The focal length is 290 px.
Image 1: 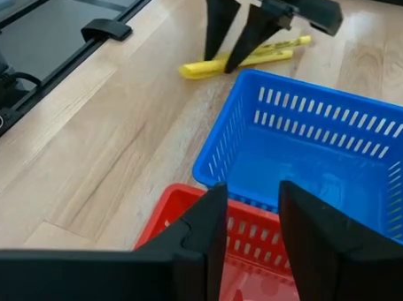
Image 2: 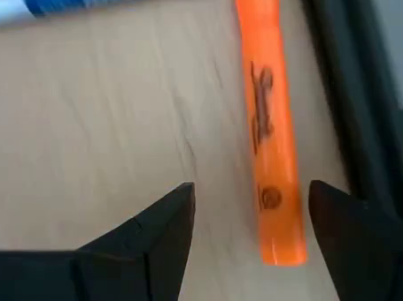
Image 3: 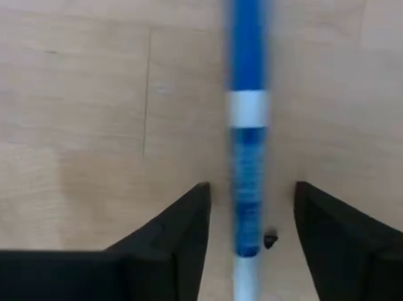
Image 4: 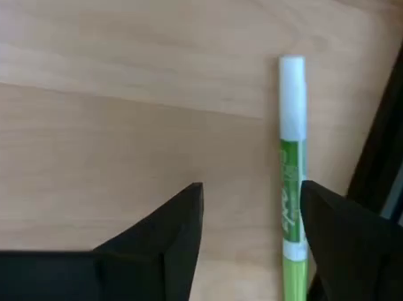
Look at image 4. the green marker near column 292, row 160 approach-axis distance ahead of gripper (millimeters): 17
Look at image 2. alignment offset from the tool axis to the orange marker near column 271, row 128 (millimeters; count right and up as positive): +9, +21
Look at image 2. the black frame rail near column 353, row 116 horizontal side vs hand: right
